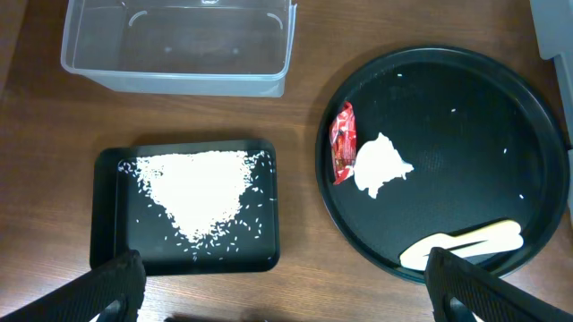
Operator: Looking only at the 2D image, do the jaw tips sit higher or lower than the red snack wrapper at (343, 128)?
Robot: lower
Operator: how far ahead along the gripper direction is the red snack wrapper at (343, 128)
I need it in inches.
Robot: 13.0
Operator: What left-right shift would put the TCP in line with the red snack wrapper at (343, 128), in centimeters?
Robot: 8.1 to the right
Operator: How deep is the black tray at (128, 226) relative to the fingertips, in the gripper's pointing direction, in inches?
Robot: 11.1
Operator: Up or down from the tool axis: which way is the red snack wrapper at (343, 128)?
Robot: down
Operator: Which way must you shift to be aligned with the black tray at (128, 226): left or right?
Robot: left
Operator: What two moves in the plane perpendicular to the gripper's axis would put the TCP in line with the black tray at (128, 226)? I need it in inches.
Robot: 9.6 to the left, 8.4 down
